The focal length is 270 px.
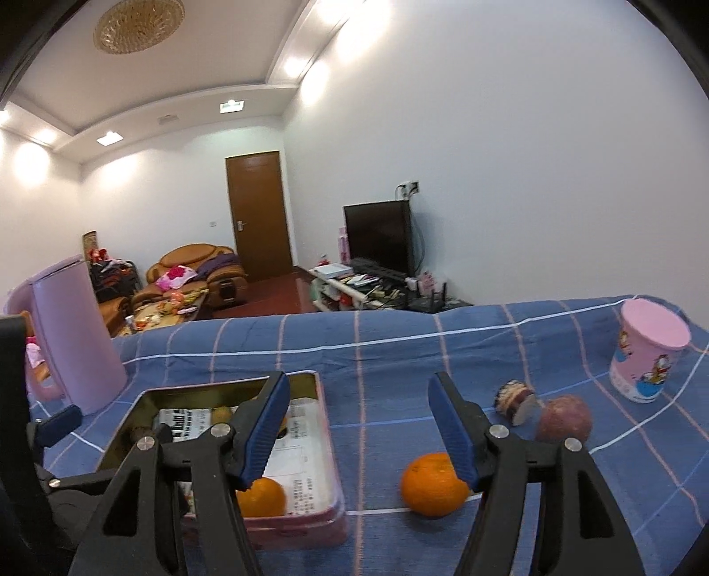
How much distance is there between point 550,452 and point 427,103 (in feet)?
5.441

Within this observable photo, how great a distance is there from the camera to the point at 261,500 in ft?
0.435

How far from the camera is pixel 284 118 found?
138.84 inches

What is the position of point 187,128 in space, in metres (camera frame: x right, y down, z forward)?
(-2.649, -2.762, 2.940)

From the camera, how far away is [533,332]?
0.856 ft

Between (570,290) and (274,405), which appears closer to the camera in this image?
(274,405)

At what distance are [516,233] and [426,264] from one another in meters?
0.656

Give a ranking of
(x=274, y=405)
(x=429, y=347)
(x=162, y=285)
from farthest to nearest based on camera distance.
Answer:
(x=162, y=285) > (x=429, y=347) > (x=274, y=405)

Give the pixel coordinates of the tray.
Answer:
[329, 461]

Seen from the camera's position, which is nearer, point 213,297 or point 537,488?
point 537,488

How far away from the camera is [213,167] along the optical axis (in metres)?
3.355

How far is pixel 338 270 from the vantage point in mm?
2120

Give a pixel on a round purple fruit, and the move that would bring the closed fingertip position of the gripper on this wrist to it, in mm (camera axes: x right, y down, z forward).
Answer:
(564, 421), offset (151, 49, 14)

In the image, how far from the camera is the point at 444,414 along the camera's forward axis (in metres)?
0.095

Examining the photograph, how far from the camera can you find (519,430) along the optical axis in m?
0.192

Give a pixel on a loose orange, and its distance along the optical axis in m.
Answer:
(434,483), 0.134 m

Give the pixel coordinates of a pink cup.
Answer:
(647, 355)

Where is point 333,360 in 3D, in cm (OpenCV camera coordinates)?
(-2.5, 5.8, 28.4)

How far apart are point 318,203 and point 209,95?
2144 mm

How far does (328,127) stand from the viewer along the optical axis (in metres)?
2.291

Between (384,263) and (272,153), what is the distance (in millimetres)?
3332
